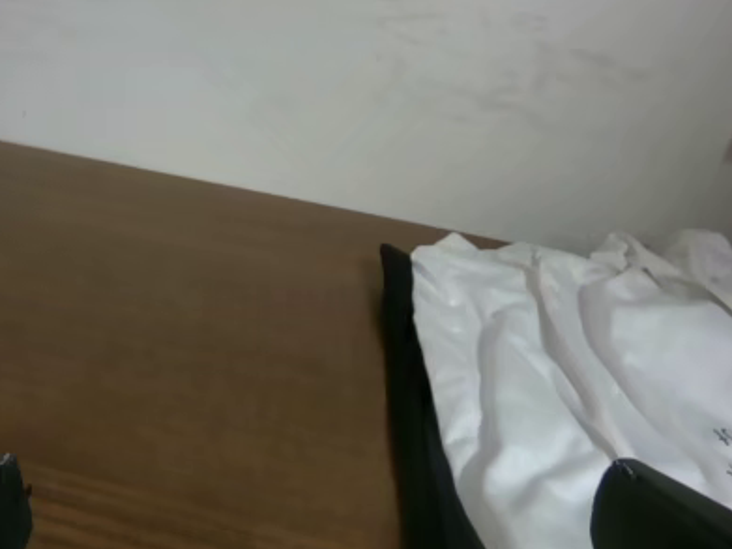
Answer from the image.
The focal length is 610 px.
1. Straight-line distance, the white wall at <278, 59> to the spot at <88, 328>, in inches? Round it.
~12 in
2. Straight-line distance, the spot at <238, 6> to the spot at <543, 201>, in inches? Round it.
~14 in
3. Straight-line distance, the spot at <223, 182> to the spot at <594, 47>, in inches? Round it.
~15 in
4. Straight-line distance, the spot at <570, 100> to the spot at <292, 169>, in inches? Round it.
~11 in
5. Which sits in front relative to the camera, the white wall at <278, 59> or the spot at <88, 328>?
the spot at <88, 328>
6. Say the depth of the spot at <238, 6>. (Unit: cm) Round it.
~54 cm
